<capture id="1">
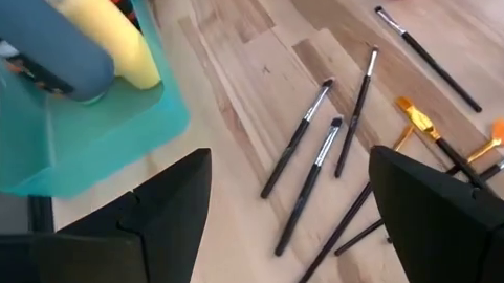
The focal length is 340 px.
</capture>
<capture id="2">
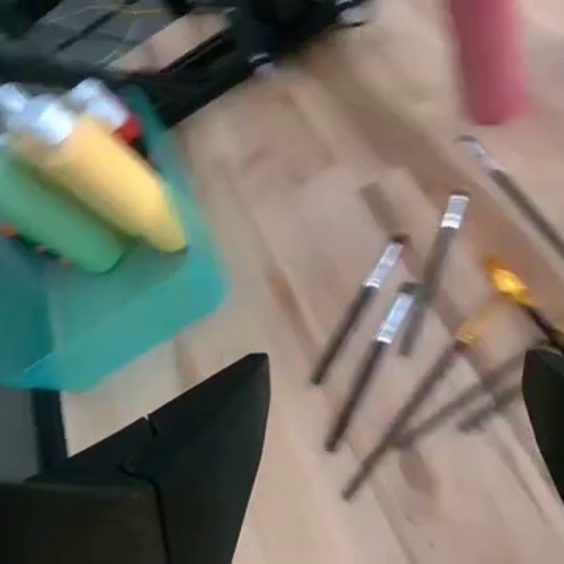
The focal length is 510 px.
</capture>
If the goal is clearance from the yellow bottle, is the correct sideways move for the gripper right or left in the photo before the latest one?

Right.

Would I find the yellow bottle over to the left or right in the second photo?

Left.

